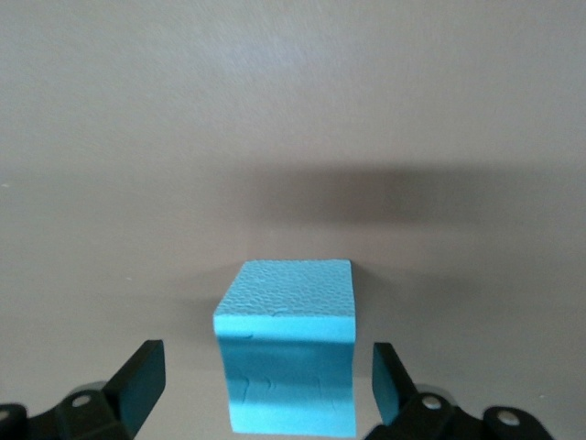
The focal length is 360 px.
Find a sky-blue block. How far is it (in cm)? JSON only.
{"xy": [286, 315], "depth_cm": 15.4}
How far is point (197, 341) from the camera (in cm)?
23.0
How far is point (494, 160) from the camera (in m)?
0.180
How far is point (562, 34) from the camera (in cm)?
16.2
